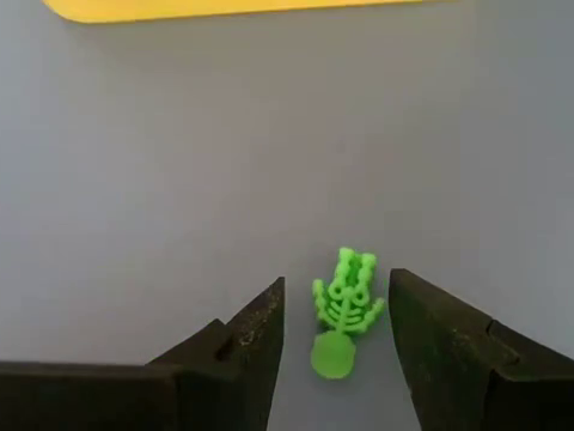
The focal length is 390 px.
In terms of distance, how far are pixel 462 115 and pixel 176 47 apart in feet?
0.350

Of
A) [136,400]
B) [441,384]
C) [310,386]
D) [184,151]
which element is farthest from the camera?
[184,151]

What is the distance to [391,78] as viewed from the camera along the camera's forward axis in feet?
0.459

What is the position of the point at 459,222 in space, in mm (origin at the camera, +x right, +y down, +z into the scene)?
(56, 2, 125)

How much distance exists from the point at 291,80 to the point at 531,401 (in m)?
0.120

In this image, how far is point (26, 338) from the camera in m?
0.115

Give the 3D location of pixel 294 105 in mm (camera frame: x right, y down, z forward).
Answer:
(3, -38, 137)

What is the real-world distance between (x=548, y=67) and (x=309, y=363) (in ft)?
0.446

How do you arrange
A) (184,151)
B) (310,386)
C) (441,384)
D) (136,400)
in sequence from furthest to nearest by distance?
1. (184,151)
2. (310,386)
3. (441,384)
4. (136,400)

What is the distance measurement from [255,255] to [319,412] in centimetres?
4.9

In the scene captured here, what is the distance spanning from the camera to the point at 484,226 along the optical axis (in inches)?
4.89

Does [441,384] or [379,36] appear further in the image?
[379,36]

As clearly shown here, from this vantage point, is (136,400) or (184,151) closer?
(136,400)

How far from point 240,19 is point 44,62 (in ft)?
0.242

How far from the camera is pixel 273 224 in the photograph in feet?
0.409

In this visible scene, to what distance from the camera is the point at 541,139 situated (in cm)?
13.3

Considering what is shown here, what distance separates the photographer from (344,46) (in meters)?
0.144

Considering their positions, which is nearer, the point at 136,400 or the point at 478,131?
the point at 136,400

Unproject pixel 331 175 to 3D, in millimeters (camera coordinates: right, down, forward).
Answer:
(15, -13, 129)

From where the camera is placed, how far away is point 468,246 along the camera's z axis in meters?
0.122

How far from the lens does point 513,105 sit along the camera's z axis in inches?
5.38

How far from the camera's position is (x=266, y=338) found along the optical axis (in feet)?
0.243

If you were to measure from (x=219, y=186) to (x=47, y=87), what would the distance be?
0.243ft
